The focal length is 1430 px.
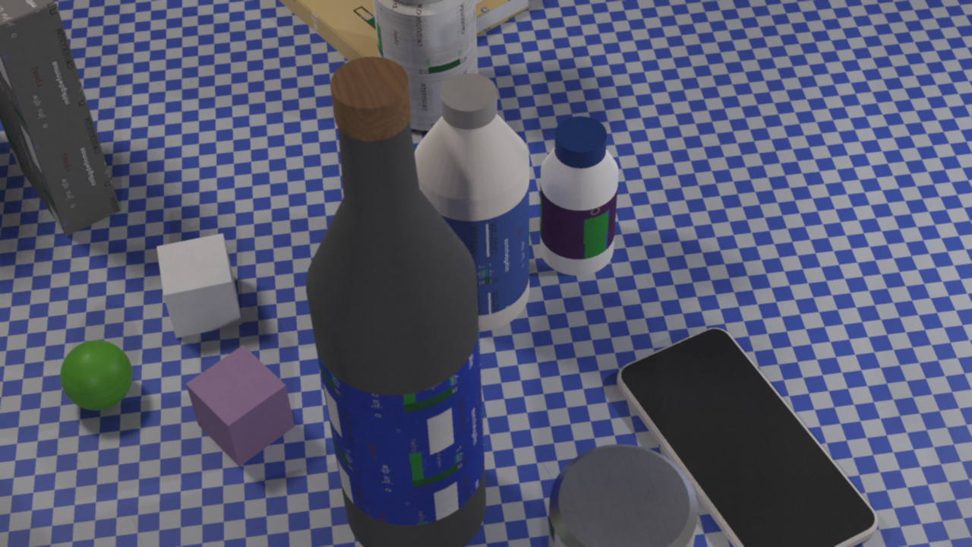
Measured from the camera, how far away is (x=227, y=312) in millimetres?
851

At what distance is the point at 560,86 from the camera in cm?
99.7

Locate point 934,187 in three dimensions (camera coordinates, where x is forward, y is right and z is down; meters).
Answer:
(0.925, 0.289, -0.056)

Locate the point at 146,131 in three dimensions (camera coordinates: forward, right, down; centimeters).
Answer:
(97.7, -23.1, -9.7)

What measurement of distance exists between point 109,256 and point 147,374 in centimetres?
10.2

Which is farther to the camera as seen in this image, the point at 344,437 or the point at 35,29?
the point at 35,29

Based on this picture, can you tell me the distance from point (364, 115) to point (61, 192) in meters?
0.407

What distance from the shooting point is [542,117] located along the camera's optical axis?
0.977 meters

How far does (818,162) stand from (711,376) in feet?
0.659

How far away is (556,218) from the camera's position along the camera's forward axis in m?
0.851

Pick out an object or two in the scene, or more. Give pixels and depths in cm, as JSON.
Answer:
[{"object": "bottle", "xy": [578, 199], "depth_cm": 83.2}]

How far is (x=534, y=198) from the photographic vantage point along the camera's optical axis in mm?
927

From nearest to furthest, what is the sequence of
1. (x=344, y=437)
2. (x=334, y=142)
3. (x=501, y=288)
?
(x=344, y=437) → (x=501, y=288) → (x=334, y=142)

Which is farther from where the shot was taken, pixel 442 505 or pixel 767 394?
pixel 767 394

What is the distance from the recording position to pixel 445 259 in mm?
612

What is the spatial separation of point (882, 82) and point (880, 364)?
0.249 m

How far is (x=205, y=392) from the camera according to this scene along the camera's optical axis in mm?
781

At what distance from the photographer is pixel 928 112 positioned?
3.188 ft
